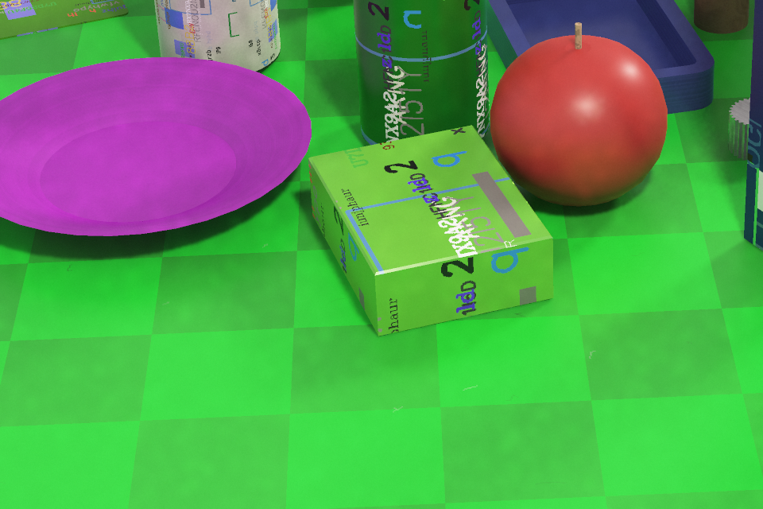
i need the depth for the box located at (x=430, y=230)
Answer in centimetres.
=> ~80.5 centimetres
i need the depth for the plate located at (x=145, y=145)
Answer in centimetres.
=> ~91.4 centimetres
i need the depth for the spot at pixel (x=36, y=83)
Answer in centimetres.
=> ~93.6 centimetres
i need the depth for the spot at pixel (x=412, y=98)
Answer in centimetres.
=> ~87.8 centimetres
